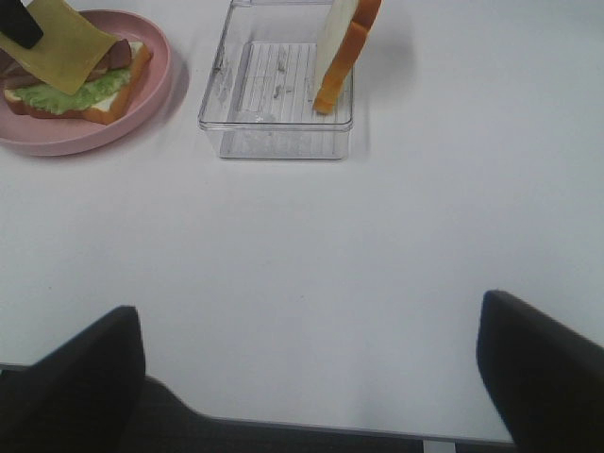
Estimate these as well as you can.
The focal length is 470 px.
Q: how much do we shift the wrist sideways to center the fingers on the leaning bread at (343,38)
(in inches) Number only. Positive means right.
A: 1.6
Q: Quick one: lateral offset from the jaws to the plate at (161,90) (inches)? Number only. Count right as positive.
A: -5.1
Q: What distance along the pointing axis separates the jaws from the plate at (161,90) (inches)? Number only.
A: 14.6
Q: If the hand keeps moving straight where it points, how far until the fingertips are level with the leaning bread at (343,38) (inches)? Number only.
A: 12.1
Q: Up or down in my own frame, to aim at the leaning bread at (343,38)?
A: up
